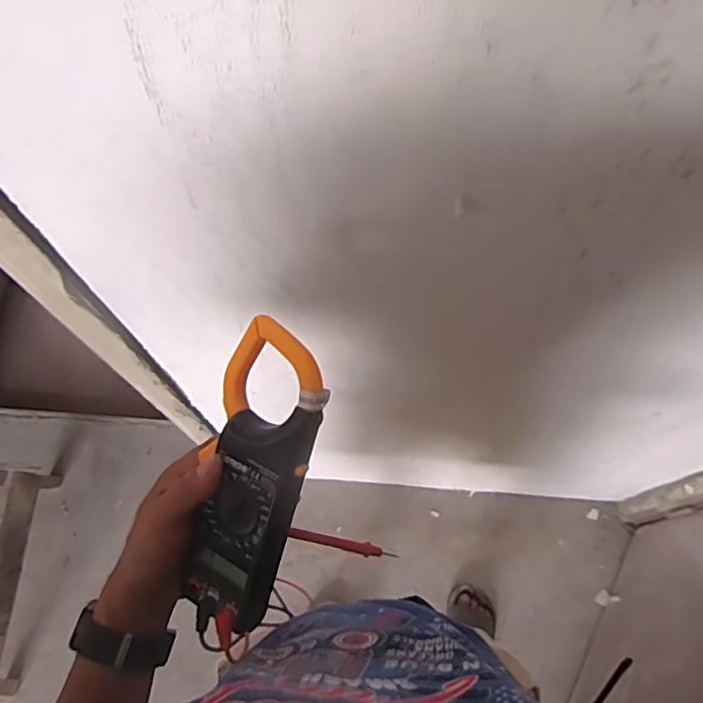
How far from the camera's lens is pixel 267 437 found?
425mm

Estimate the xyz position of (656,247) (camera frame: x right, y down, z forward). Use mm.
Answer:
(259, -88, 513)

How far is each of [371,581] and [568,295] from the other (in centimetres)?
113.4

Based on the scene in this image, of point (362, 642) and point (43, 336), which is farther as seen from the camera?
point (43, 336)

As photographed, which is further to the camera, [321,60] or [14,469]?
[14,469]

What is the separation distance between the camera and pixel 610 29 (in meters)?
0.318

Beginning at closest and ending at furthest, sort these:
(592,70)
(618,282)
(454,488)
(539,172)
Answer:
(592,70), (539,172), (618,282), (454,488)

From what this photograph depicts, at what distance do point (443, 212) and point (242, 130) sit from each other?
16.2cm

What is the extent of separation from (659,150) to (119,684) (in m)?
0.546

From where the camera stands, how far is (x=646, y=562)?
1.342 metres

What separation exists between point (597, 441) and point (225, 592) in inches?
32.03

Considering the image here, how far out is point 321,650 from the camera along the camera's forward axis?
18.14 inches

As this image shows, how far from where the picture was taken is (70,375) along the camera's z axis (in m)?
1.766

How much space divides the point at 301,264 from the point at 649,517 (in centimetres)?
123.3

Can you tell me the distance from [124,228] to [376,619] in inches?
16.38

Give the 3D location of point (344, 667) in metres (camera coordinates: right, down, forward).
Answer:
(-0.005, 0.219, 0.420)

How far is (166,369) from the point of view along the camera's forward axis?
2.860 feet

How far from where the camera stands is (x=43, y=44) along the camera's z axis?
35.8cm

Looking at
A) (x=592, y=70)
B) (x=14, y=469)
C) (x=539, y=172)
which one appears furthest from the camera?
(x=14, y=469)

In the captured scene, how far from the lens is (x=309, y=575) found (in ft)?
4.995

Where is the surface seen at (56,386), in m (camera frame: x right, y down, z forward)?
(-0.857, 0.102, 1.756)

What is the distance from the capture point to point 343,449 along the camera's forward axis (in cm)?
126.3

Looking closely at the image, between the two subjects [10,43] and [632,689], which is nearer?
[10,43]
